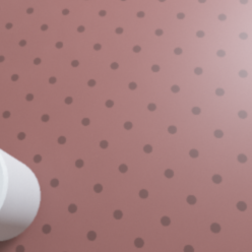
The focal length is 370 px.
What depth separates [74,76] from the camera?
0.235 meters

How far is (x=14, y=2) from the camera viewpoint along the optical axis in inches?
10.06

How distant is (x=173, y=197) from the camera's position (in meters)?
0.209

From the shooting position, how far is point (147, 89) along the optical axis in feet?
0.751

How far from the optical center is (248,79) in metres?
0.227

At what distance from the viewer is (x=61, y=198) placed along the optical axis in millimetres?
212

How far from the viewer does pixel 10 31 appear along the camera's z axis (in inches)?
9.78
